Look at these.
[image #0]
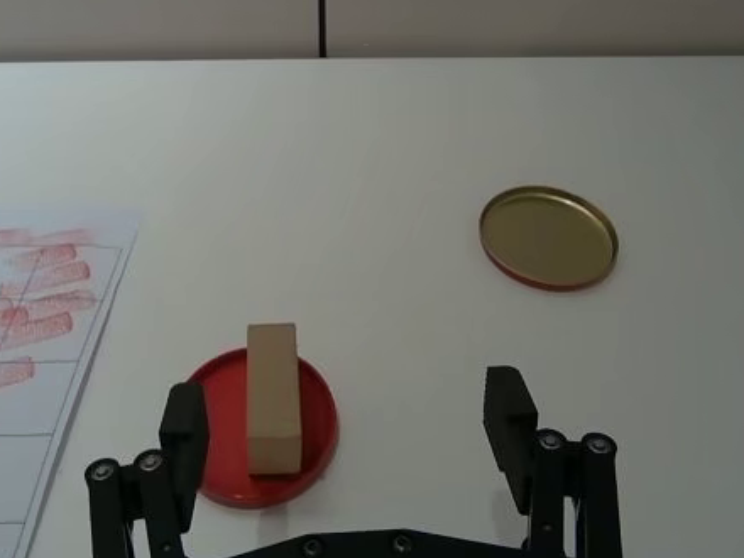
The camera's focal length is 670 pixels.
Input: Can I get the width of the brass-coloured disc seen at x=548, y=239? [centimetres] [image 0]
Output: 6.8 centimeters
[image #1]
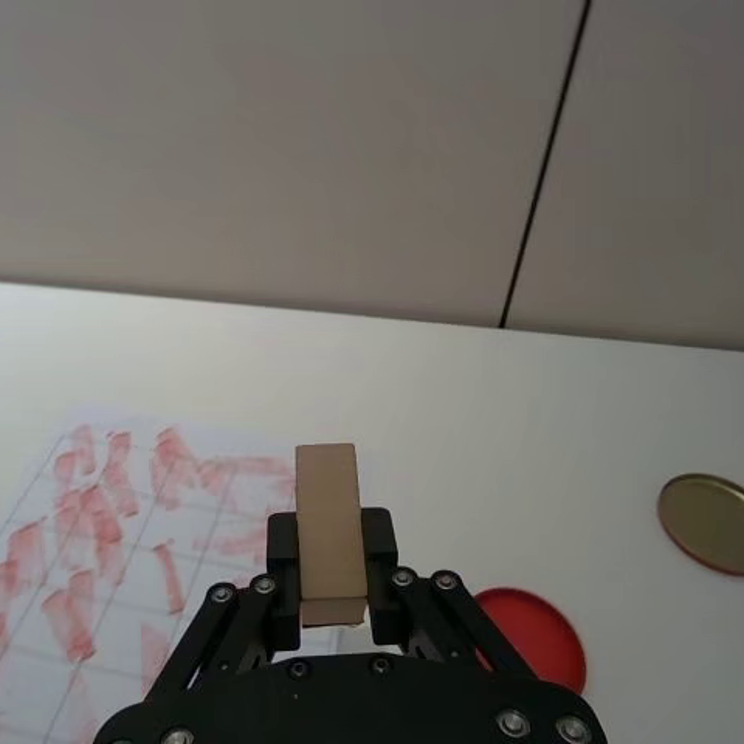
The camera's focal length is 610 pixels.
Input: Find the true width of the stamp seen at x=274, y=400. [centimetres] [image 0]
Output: 1.8 centimeters
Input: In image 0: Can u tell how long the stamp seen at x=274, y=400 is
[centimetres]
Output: 5.3 centimeters
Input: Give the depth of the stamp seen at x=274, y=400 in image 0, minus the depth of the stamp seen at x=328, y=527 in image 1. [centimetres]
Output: 6.1 centimeters
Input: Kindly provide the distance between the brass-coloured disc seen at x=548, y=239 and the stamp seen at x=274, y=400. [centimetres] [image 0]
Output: 17.1 centimeters
